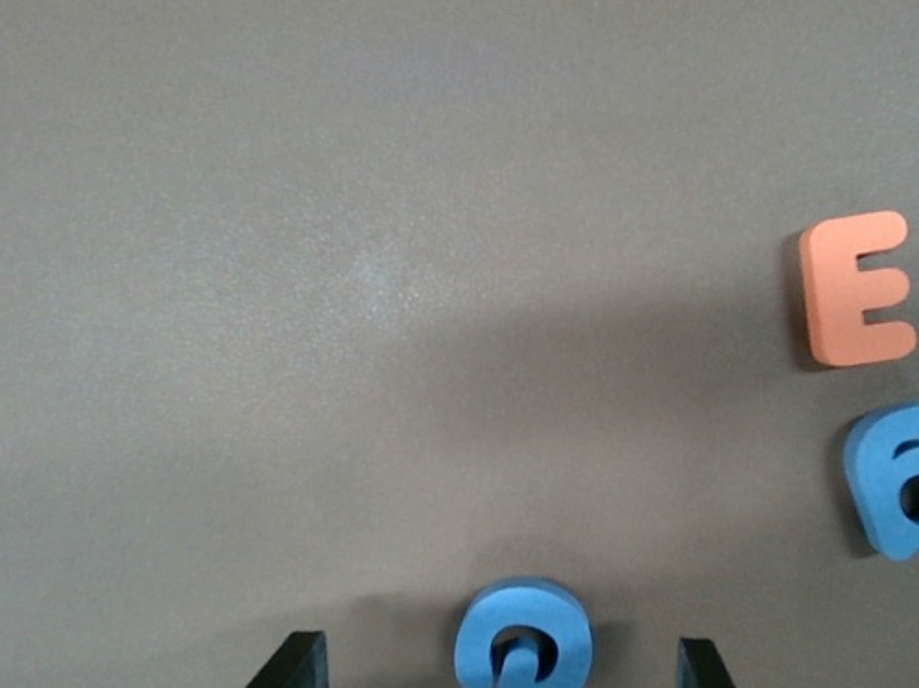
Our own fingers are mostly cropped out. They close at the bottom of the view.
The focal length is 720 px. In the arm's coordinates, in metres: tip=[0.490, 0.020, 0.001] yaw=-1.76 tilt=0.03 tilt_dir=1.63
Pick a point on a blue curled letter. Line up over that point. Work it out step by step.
Blue curled letter: at (523, 605)
Going straight down, the gripper lands at: (502, 678)
Error right in the image ~ 0.006 m
Error up in the image ~ 0.018 m
Image right, in the arm's axes = (cos(yaw), sin(yaw)) = (cos(-1.76), sin(-1.76)) = (-0.188, -0.982)
Image up, in the arm's axes = (-sin(yaw), cos(yaw)) = (0.982, -0.188)
Move = error right * image right + error up * image up = 0.006 * (-0.188, -0.982) + 0.018 * (0.982, -0.188) = (0.017, -0.009) m
Target = tip + move = (0.490, 0.020) + (0.017, -0.009) = (0.507, 0.011) m
Distance to move = sqrt(0.017**2 + (-0.009)**2) = 0.019 m
Lined up to begin with (within 0.02 m)? 0.019 < 0.02, so yes
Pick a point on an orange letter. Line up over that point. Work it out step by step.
Orange letter: at (838, 292)
Going straight down, the gripper lands at: (502, 678)
Error right in the image ~ 0.075 m
Error up in the image ~ 0.088 m
Image right, in the arm's axes = (cos(yaw), sin(yaw)) = (cos(-1.76), sin(-1.76)) = (-0.188, -0.982)
Image up, in the arm's axes = (-sin(yaw), cos(yaw)) = (0.982, -0.188)
Move = error right * image right + error up * image up = 0.075 * (-0.188, -0.982) + 0.088 * (0.982, -0.188) = (0.072, -0.090) m
Target = tip + move = (0.490, 0.020) + (0.072, -0.090) = (0.562, -0.070) m
Distance to move = sqrt(0.072**2 + (-0.090)**2) = 0.115 m
Lined up to begin with (within 0.02 m)? 0.115 >= 0.02, so no
